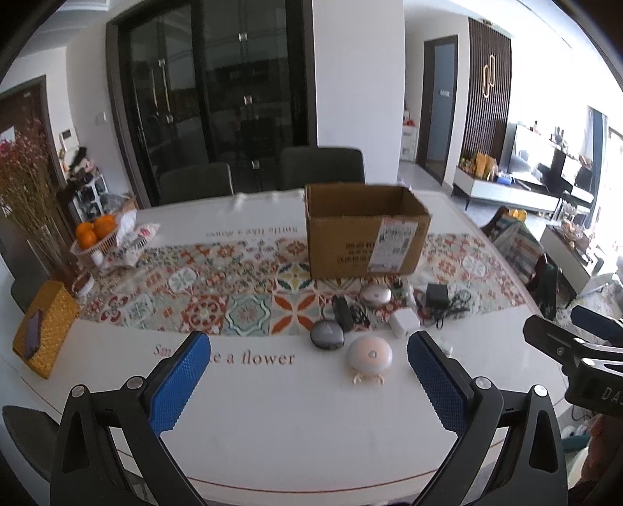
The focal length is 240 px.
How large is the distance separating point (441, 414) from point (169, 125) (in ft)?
7.007

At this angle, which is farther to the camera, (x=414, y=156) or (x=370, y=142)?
(x=414, y=156)

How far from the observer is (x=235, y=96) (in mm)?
1325

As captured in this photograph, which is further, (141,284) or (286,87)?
(286,87)

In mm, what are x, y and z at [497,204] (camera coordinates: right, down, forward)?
(2261, -721, 2142)

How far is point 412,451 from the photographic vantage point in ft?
0.791

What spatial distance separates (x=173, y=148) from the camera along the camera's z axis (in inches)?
61.78

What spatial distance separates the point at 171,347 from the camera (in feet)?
1.265

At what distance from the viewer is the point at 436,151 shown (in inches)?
125.82

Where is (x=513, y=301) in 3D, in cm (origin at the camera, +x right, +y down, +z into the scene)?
(49.6, 9.0, 41.9)

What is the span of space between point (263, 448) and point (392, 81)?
6.059 feet

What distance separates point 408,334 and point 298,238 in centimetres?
36.8

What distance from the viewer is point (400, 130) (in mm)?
1418

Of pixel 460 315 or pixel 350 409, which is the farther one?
pixel 460 315

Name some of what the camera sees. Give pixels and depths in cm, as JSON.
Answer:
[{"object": "open cardboard box", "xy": [366, 238], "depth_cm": 43.0}, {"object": "black adapter", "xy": [437, 295], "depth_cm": 42.5}, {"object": "white table", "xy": [273, 420], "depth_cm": 29.5}, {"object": "dark grey puck", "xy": [326, 336], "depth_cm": 37.7}]

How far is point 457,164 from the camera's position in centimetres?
227.0

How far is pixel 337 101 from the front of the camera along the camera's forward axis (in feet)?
4.236

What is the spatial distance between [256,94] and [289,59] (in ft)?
1.141
